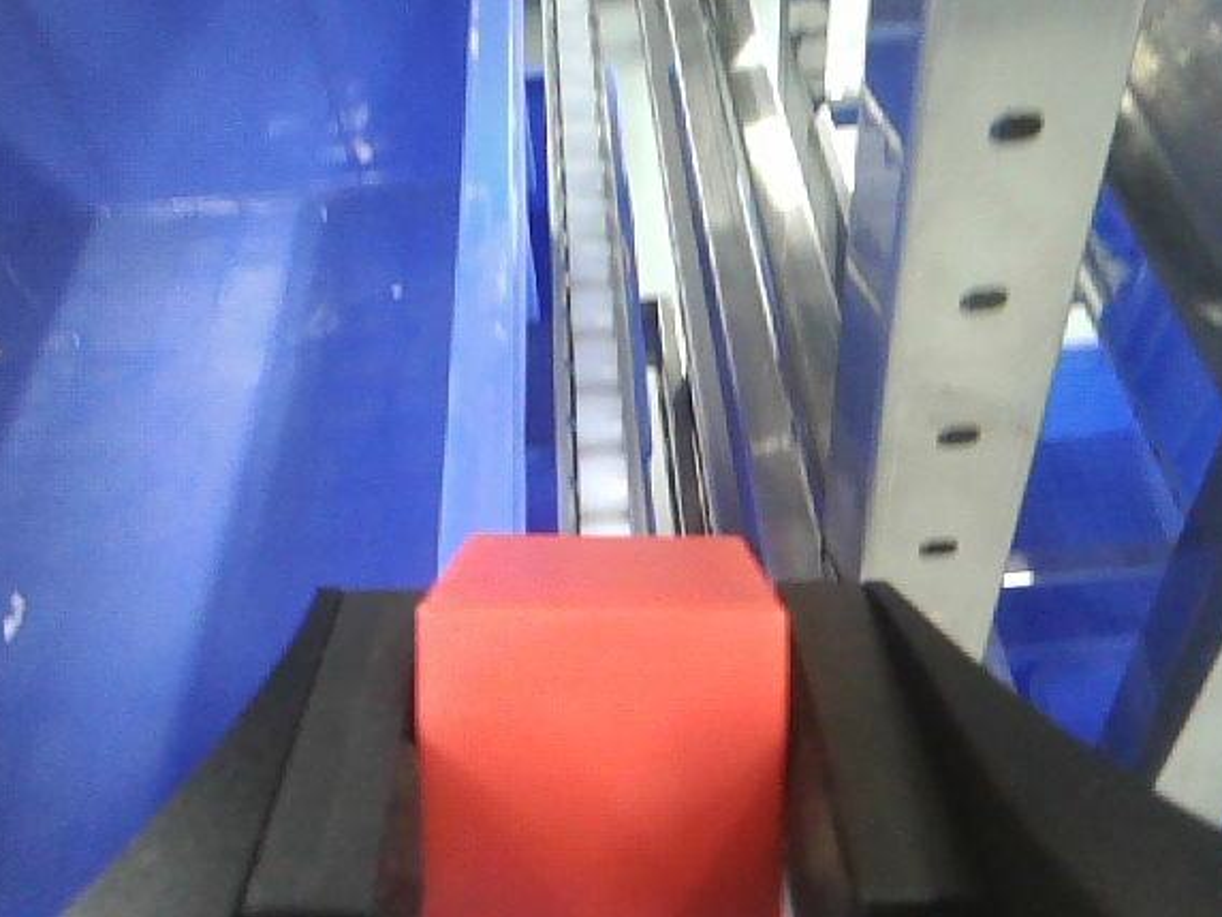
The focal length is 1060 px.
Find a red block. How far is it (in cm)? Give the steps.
Position in the image: (603, 719)
Endpoints: (415, 726), (789, 726)
Size in the image = 789 - 415 = 374 px
Real size ≈ 3.2 cm
Distance from the camera = focal length · real size / size in the image = 1060 · 3.2 / 374 = 9.1 cm
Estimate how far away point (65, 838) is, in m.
0.38
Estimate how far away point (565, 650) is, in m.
0.09
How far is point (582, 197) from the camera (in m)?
0.55
